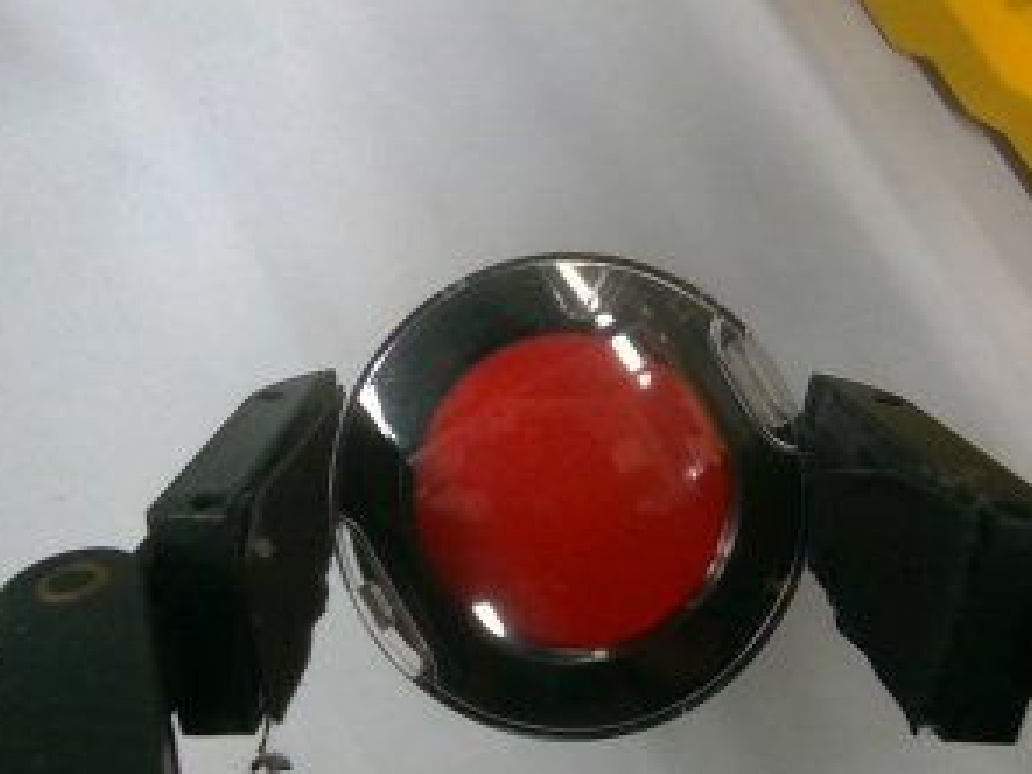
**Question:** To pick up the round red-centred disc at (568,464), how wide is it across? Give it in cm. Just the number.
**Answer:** 3.3

